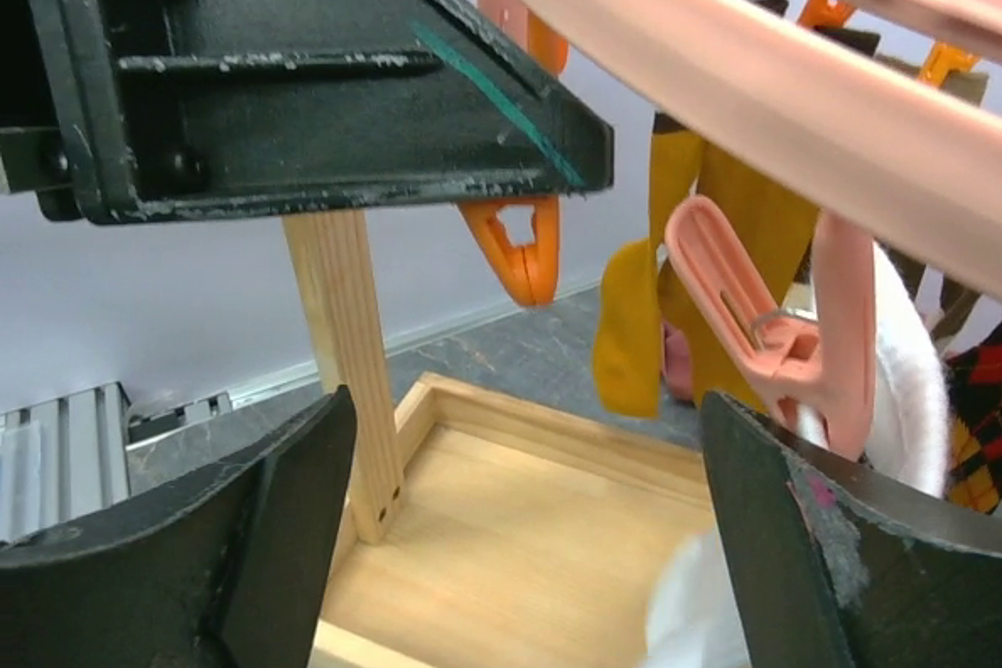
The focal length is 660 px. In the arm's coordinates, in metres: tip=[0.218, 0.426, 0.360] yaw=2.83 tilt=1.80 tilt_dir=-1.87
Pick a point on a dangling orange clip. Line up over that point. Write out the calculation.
Dangling orange clip: at (527, 269)
Spot straight below the gripper: (528, 412)
Gap right in the image ≈ -0.001 m
Gap up in the image ≈ -0.009 m (measured parallel to the ground, though from here the point appears above the landing spot)
Image right, in the arm's axes = (cos(yaw), sin(yaw)) = (cos(2.83), sin(2.83)) = (-0.952, 0.307)
Image up, in the arm's axes = (-sin(yaw), cos(yaw)) = (-0.307, -0.952)
Move = gap right * image right + gap up * image up = -0.001 * (-0.952, 0.307) + (-0.009) * (-0.307, -0.952) = (0.004, 0.008) m
Target = tip + move = (0.218, 0.426) + (0.004, 0.008) = (0.222, 0.434) m
Length of the move = sqrt(0.004^2 + 0.008^2) = 0.009 m
Lined up already (within 0.02 m)? 0.009 < 0.02, so yes
